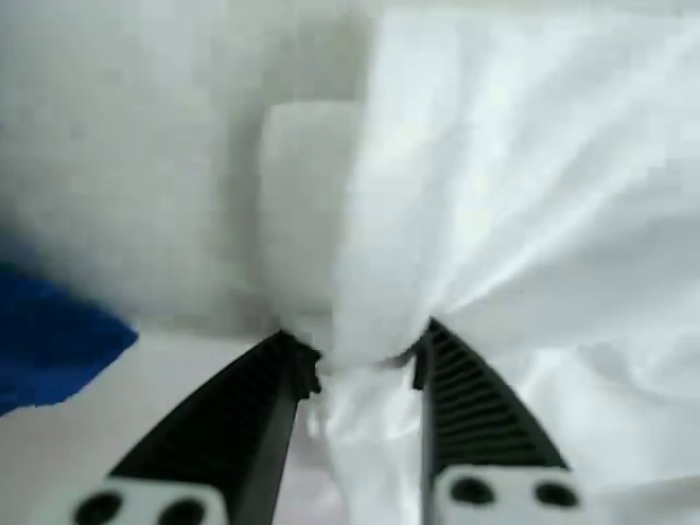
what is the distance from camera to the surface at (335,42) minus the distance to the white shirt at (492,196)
Depth difference is -0.043 meters.
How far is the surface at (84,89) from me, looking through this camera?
Roughly 0.071 meters.
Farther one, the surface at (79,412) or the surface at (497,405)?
I'd go with the surface at (79,412).
